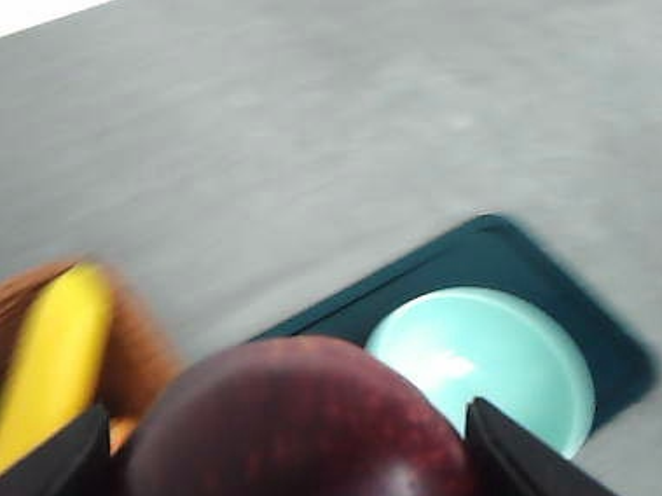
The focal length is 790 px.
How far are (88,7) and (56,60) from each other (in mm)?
69

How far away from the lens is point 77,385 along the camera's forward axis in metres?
0.409

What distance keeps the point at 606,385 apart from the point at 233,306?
0.245 m

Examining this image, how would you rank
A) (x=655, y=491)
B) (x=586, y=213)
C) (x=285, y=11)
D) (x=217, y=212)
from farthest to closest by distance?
(x=285, y=11) → (x=586, y=213) → (x=217, y=212) → (x=655, y=491)

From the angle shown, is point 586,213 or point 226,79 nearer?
point 586,213

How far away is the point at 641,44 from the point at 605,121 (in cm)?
11.5

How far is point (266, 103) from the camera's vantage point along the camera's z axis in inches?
25.04

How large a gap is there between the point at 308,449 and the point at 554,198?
1.815 ft

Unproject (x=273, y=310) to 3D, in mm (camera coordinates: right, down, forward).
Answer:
(-38, 41, 526)

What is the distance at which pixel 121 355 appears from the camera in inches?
17.57

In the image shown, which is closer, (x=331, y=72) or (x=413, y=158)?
(x=413, y=158)

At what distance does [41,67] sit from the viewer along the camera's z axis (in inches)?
24.94

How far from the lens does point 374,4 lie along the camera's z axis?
2.378 feet

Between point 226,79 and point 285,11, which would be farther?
point 285,11

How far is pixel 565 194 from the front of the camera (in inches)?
24.15

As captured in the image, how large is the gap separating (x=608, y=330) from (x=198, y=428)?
19.38 inches

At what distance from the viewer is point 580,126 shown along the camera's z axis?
25.96 inches

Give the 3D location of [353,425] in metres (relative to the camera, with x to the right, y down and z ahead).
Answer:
(0.003, 0.020, 0.092)

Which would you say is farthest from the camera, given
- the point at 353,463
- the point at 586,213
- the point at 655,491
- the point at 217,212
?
the point at 586,213

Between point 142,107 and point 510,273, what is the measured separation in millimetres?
309

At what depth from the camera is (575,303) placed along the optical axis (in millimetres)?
552

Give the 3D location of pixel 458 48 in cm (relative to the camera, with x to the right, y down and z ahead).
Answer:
(11.2, -17.6, 70.2)

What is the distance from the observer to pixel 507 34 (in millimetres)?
719
